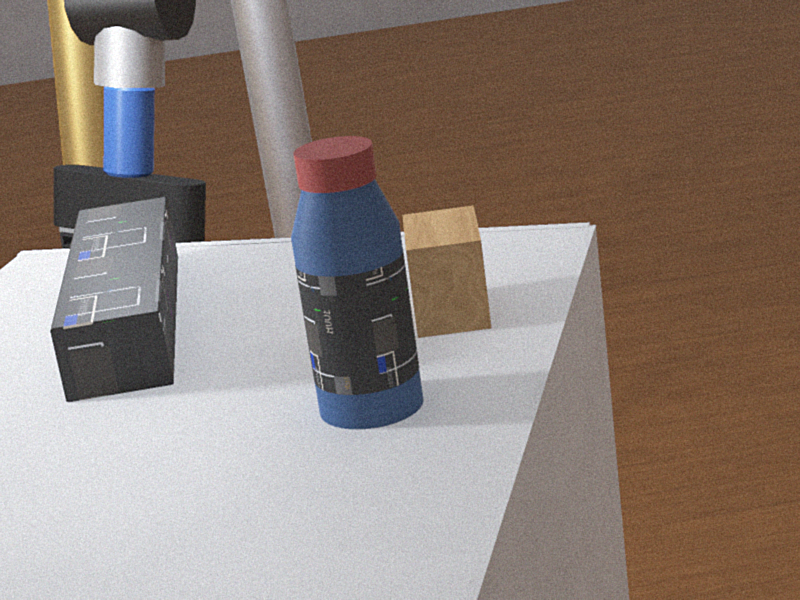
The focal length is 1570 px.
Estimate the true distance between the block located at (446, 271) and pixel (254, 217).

I'd say 214.4 cm.

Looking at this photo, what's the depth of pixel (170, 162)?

Somewhere near 322.8 cm.

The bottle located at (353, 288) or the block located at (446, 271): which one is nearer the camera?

The bottle is closer to the camera.

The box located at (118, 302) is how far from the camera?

About 68.0 cm from the camera.

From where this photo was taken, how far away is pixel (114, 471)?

60.5 cm or so.

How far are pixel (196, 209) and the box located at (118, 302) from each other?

It comes to 57.1 cm.

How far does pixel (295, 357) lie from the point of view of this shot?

Approximately 68.8 cm.

